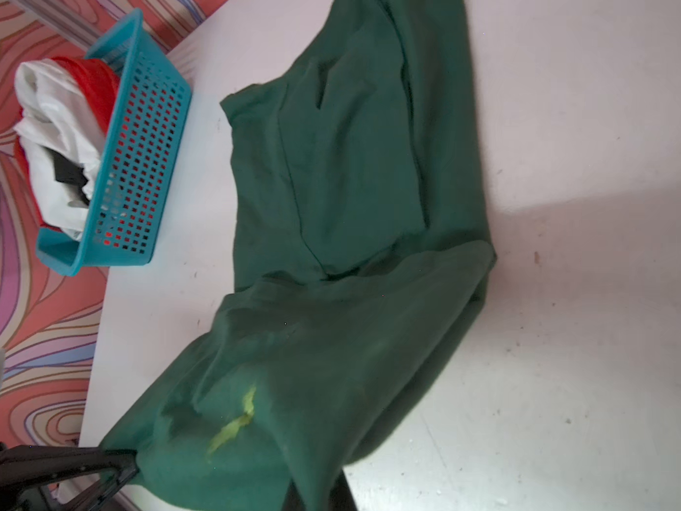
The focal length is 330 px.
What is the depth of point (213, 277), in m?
0.41
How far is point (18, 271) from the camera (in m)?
0.58
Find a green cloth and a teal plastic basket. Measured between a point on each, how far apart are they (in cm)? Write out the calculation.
Green cloth: pixel (365, 254), depth ~ 25.6 cm
Teal plastic basket: pixel (153, 101), depth ~ 47.7 cm
Difference across the image ~ 35.8 cm
Depth difference = 47.7 - 25.6 = 22.1 cm
Total distance = sqrt(difference across the image**2 + depth difference**2) = sqrt(35.8**2 + 22.1**2) = 42.1 cm
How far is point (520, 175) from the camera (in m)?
0.21
